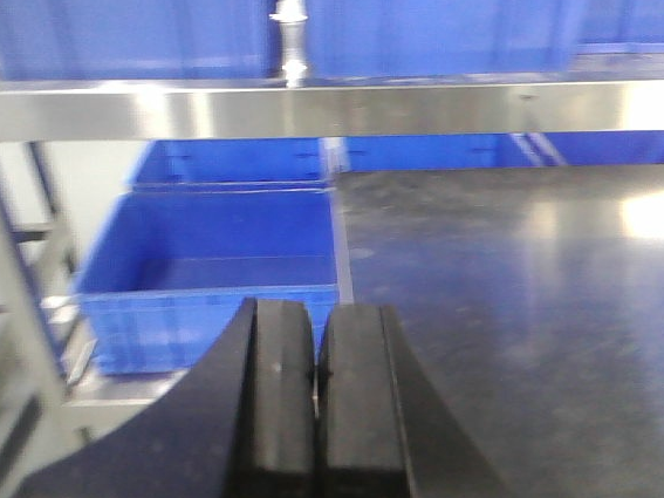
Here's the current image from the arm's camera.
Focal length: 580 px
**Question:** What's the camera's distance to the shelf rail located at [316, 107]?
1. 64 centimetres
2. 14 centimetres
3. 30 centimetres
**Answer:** 1. 64 centimetres

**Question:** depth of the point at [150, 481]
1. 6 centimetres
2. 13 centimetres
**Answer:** 1. 6 centimetres

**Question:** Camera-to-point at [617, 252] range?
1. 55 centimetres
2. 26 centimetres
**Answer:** 1. 55 centimetres

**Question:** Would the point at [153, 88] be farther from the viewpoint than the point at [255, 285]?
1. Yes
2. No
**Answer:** 2. No

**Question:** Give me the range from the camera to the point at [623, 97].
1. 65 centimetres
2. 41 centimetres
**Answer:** 1. 65 centimetres

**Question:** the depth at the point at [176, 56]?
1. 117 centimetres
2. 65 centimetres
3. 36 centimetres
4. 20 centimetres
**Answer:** 2. 65 centimetres

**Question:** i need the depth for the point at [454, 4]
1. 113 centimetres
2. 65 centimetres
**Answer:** 2. 65 centimetres

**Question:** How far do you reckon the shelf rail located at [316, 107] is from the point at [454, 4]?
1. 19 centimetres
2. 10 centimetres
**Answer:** 1. 19 centimetres

